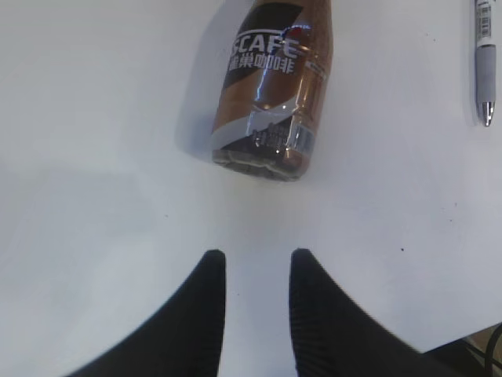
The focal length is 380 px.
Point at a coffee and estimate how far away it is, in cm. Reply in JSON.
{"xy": [270, 86], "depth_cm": 19.4}
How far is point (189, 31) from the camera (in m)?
0.250
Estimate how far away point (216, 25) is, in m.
0.252
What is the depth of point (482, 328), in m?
0.267
